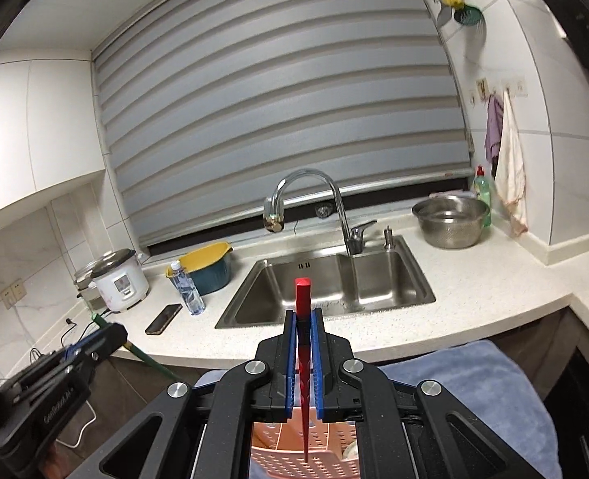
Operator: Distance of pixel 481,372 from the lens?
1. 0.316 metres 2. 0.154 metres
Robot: 1
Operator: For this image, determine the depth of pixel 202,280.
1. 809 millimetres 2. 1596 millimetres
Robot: 1
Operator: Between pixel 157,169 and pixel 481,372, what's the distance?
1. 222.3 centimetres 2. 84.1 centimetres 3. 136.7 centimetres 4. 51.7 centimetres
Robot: 3
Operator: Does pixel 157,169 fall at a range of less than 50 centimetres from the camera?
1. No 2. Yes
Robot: 1
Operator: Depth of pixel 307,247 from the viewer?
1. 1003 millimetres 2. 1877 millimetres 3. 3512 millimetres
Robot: 1
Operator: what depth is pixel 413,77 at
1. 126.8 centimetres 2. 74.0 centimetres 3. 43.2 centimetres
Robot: 2
